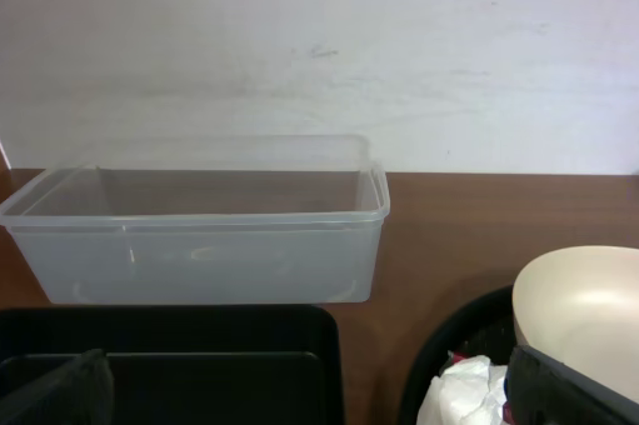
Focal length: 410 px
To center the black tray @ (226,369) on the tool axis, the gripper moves 6 centimetres left and 15 centimetres down.
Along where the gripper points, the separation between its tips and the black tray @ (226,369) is 15 centimetres.
